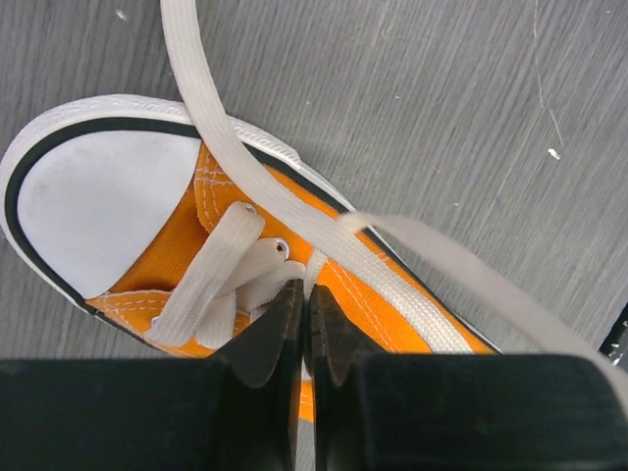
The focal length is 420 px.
The spot at pixel (171, 57) or the spot at pixel (554, 193): which one is farther away from the camera?
The spot at pixel (554, 193)
The spot at pixel (1, 356) or the spot at pixel (204, 128): which one is farther away from the camera?
The spot at pixel (1, 356)
The spot at pixel (292, 287) or the spot at pixel (46, 315): which one is farther away from the camera?
The spot at pixel (46, 315)
Give me the depth of the spot at pixel (274, 202). I need it in millimeters.
Approximately 133 millimeters
Say how far the spot at pixel (292, 287) is from the spot at pixel (274, 202). I need it in millimeters.
Approximately 27 millimeters
